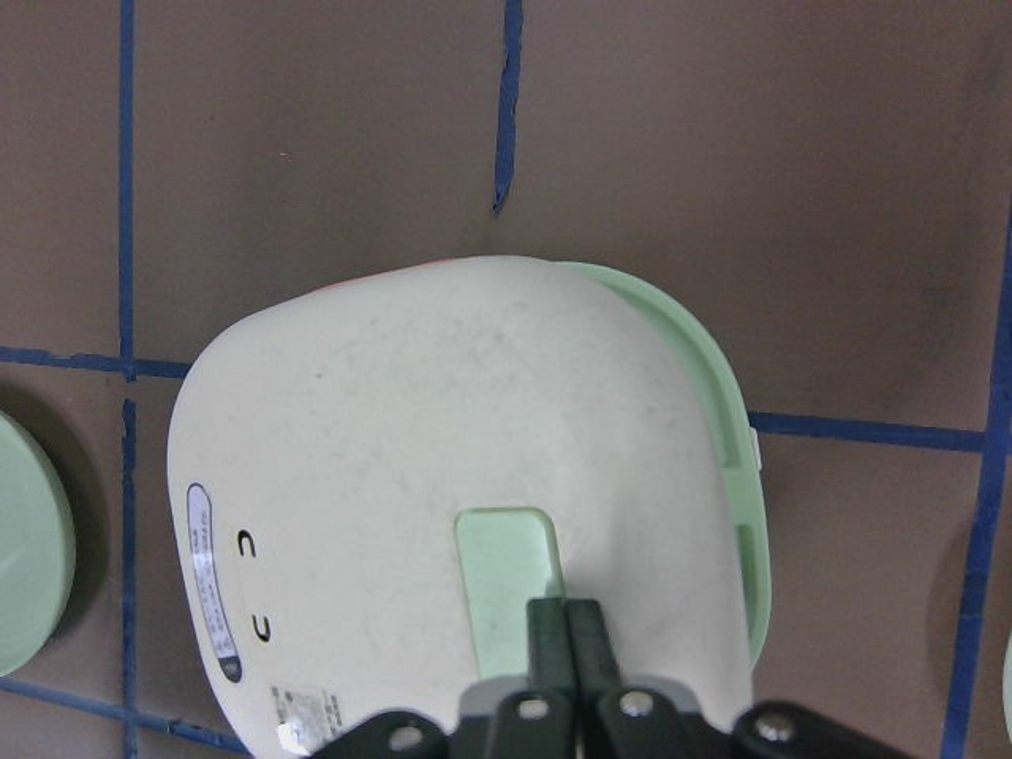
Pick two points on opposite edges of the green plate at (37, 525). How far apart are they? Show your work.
Actual size ≈ 13.9 cm
Edge pixels: (37, 443), (37, 650)
Size in the image = 650 - 443 = 207 px
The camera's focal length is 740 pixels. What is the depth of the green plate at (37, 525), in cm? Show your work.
Distance = focal length * actual size / size in the image = 740 * 13.9 / 207 = 49.7 cm
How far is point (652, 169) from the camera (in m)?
0.373
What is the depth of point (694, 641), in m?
0.178
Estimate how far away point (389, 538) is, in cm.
21.2
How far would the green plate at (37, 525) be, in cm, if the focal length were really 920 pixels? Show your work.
Distance = focal length * actual size / size in the image = 920 * 13.9 / 207 = 61.8 cm
